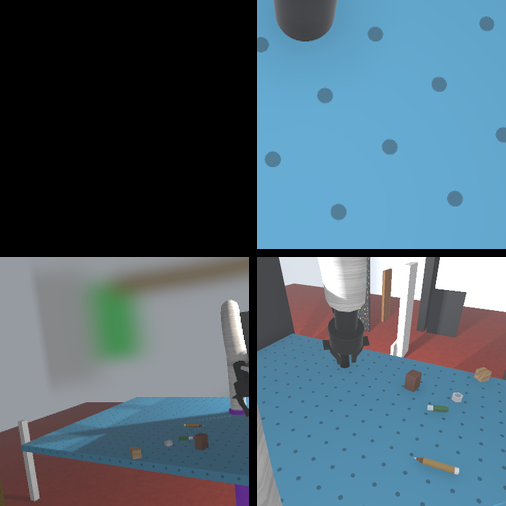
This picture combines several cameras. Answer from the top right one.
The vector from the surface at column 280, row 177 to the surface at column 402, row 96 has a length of 0.08 metres.
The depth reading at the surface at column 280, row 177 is 0.20 metres.
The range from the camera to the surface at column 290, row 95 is 0.21 metres.
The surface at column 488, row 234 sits 0.22 metres from the camera.
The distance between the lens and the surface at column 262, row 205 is 0.20 metres.
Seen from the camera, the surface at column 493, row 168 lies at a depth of 0.23 metres.
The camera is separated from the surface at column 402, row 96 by 0.23 metres.
